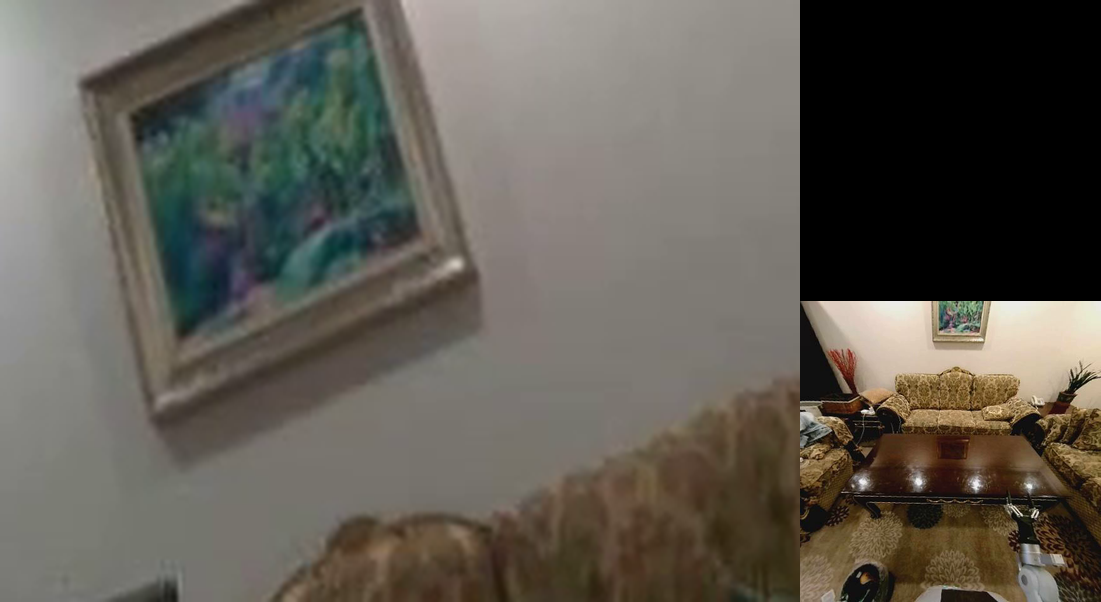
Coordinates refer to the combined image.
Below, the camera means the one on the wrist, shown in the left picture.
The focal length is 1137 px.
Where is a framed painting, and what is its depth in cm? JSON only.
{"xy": [277, 176], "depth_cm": 278.4}
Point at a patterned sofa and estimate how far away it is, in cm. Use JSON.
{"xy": [574, 579], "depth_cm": 225.7}
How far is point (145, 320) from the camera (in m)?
2.72
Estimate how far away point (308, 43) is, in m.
2.81
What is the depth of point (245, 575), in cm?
261.4
